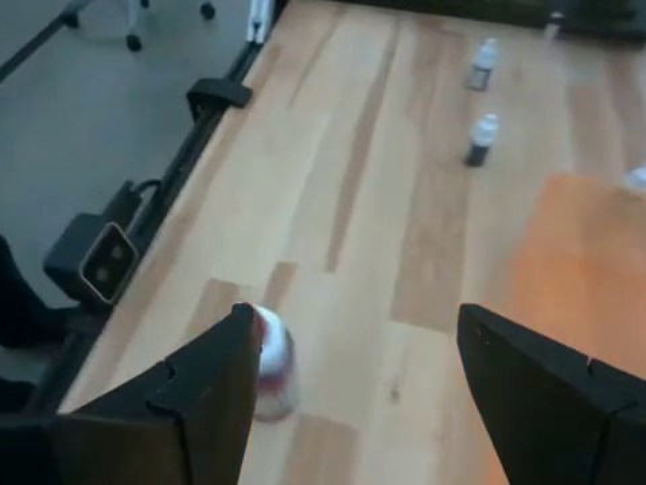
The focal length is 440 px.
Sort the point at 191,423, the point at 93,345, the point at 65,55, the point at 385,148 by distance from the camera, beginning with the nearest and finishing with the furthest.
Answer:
the point at 191,423 < the point at 93,345 < the point at 385,148 < the point at 65,55

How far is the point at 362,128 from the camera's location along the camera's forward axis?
40.8 centimetres

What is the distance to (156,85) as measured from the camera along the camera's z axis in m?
1.819

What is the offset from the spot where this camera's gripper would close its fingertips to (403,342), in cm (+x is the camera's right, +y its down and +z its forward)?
(4.3, 4.7, 18.0)

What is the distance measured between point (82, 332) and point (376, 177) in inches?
9.79

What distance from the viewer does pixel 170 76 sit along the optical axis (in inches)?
73.10

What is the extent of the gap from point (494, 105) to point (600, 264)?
0.611 feet

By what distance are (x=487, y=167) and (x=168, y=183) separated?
273 millimetres

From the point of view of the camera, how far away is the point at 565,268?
323 millimetres

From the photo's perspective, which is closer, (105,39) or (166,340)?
(166,340)

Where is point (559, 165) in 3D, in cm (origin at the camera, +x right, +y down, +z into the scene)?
(20.7, -6.8, 38.4)

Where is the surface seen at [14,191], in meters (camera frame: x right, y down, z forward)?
(-1.058, -0.173, 1.481)

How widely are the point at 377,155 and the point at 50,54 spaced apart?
2.151 metres

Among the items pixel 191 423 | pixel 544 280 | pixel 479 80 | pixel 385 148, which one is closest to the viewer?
pixel 191 423

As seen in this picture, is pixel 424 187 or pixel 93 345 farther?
pixel 424 187

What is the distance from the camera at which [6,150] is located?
1599 millimetres

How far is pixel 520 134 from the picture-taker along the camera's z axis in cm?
40.5

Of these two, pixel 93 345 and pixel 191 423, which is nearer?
pixel 191 423

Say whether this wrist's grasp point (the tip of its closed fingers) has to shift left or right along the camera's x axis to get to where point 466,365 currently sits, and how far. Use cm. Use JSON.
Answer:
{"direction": "right", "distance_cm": 2.3}

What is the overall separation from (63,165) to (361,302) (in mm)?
1606

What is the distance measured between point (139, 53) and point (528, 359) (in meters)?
2.238

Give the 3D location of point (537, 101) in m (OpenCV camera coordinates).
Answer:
(0.212, -0.139, 0.432)

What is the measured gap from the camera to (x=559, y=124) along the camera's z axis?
0.414 metres

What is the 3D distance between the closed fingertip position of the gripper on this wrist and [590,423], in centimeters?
5.5

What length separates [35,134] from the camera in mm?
1651

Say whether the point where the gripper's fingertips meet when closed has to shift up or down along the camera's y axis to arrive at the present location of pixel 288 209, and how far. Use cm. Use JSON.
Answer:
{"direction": "up", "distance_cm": 4.6}

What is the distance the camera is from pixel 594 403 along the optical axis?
0.201 feet
